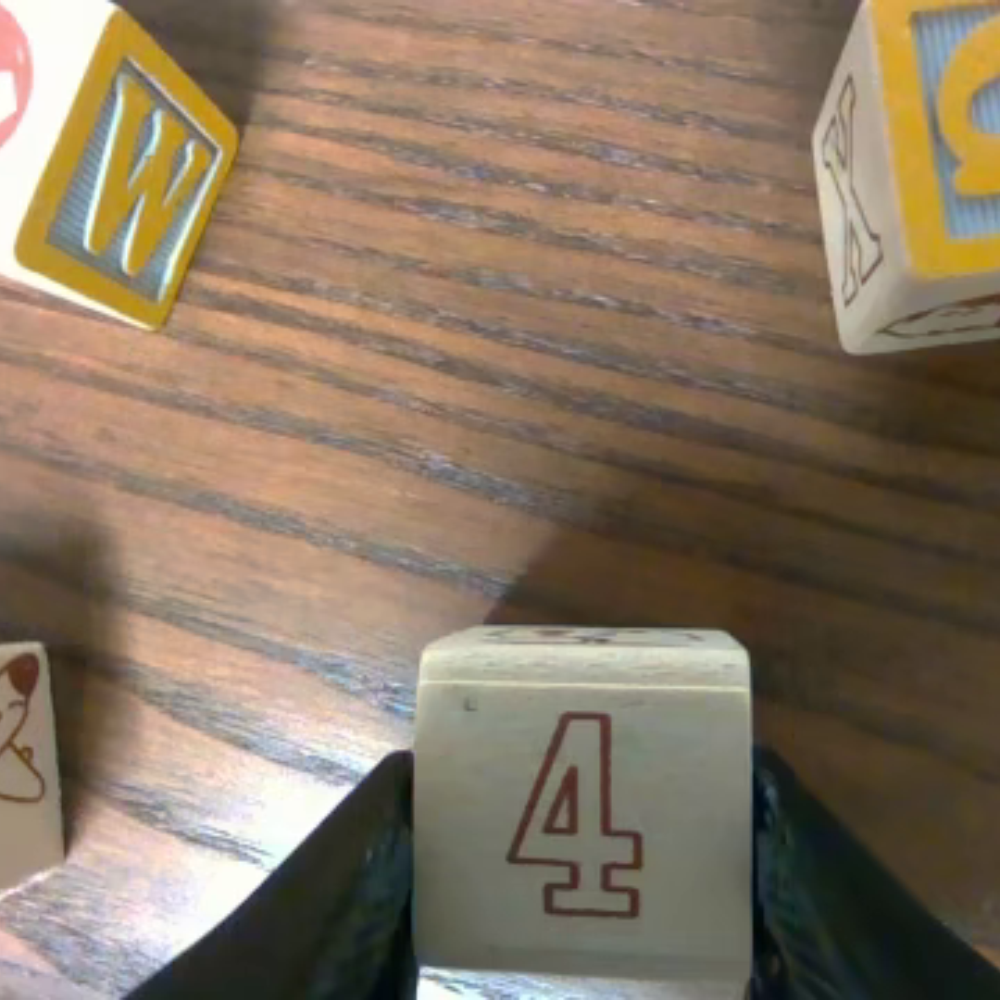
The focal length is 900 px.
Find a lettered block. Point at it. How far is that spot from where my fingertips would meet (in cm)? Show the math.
Where the fingertips would meet: at (562, 827), depth ≈ 9.5 cm
Lettered block: at (581, 787), depth ≈ 8.1 cm
Ahead = object depth − fingertip depth = 8.1 − 9.5 = -1.4 cm
Right of the fingertips ≈ 0.2 cm
Down from the fingertips ≈ -0.9 cm
Distance = √(ahead² + right² + down²) = √((-1.4)² + 0.2² + (-0.9)²) = 1.7 cm
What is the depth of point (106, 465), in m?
0.120
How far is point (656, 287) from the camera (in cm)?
11.4
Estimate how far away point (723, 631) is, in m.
0.109
